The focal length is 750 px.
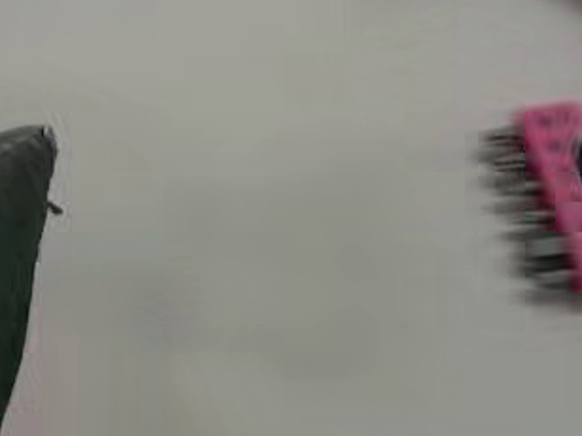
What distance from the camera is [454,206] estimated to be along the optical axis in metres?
0.177

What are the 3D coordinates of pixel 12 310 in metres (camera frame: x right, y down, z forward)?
(-0.031, 0.010, 0.081)

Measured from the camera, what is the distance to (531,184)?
0.582ft

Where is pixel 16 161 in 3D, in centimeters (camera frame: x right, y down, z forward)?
(-3.2, -0.7, 8.5)

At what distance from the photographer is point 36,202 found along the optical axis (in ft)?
0.304

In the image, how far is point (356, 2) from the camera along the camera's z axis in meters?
0.218

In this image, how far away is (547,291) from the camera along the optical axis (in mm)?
159

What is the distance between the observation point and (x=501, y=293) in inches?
6.34

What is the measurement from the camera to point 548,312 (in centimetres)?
15.5

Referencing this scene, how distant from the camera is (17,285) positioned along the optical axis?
0.082m

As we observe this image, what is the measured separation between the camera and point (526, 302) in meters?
0.158

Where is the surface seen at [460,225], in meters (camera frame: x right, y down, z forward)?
(0.039, 0.002, 0.173)
